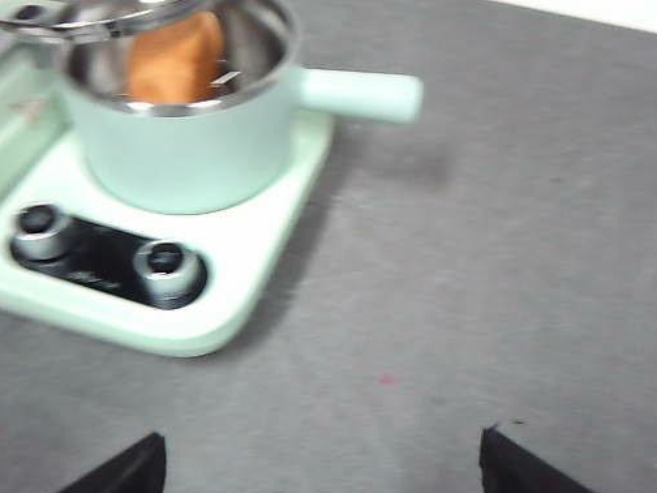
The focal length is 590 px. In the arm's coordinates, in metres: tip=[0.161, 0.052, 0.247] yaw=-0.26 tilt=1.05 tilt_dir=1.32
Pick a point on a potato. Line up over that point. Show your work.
Potato: at (176, 58)
Where the gripper would land: below the picture
Error right in the picture: about -0.093 m
Error up in the picture: about 0.299 m
Picture right, in the arm's axes = (cos(yaw), sin(yaw)) = (cos(-0.26), sin(-0.26)) = (0.966, -0.257)
Picture up, in the arm's axes = (-sin(yaw), cos(yaw)) = (0.257, 0.966)
Move = error right * picture right + error up * picture up = -0.093 * (0.966, -0.257) + 0.299 * (0.257, 0.966) = (-0.013, 0.313) m
New position = tip + move = (0.161, 0.052) + (-0.013, 0.313) = (0.148, 0.365) m
Distance to move = sqrt((-0.013)^2 + 0.313^2) = 0.313 m
Lined up before the move (within 0.02 m)? 0.313 >= 0.02, so no
